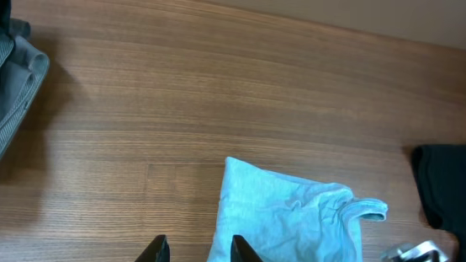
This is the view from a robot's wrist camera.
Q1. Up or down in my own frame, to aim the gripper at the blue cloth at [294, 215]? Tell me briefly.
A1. Shift down.

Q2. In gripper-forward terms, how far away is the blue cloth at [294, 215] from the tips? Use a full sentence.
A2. The axial distance from the jaws to the blue cloth at [294, 215] is 22 cm.

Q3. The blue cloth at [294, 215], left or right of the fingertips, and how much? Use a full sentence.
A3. The arm's lateral step to align the jaws with the blue cloth at [294, 215] is 13 cm right.

